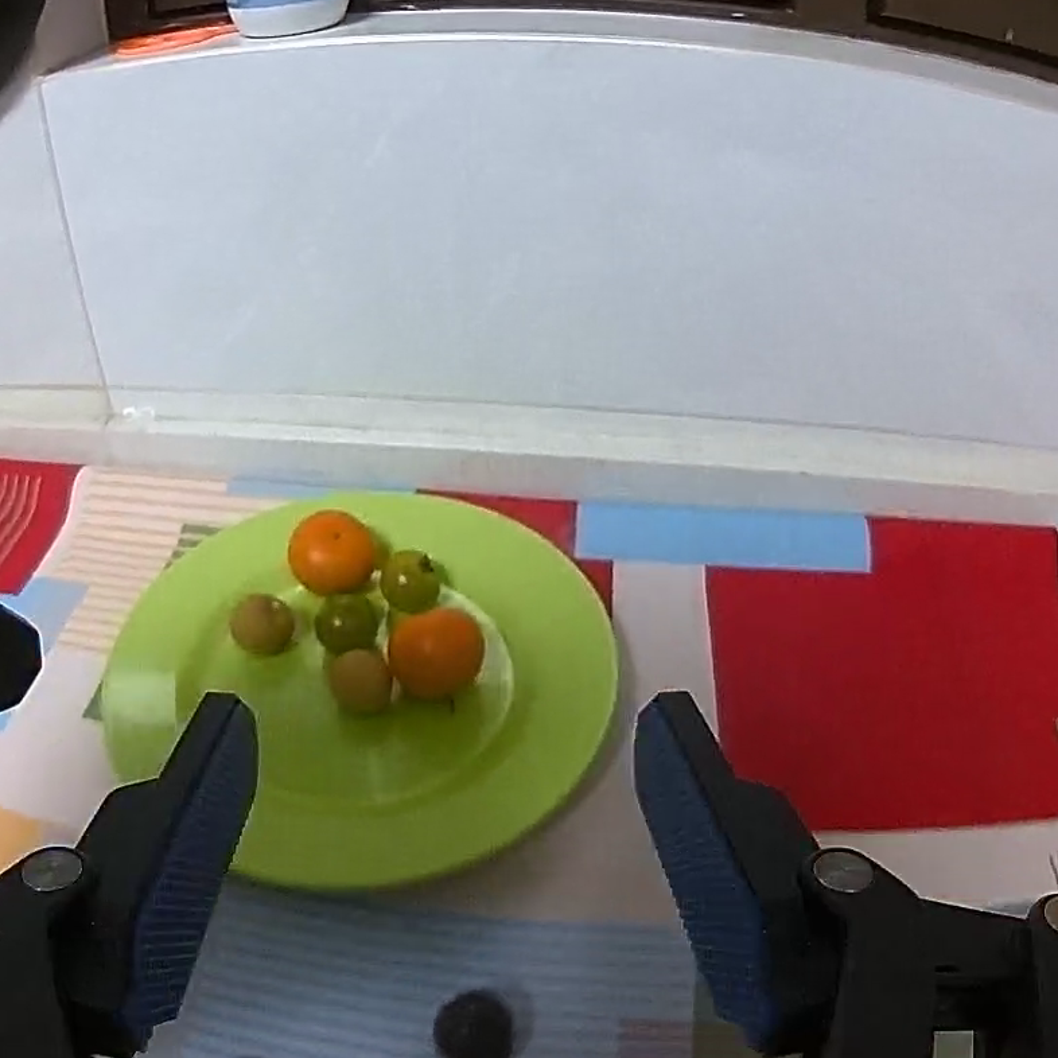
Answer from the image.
The real-world width of the small orange fruit at 436,650 is close to four centimetres.
The green plate lies at roughly thirty centimetres from the camera.
The 3D distance between the green plate at 421,790 and the small orange fruit at 436,650 comes to six centimetres.
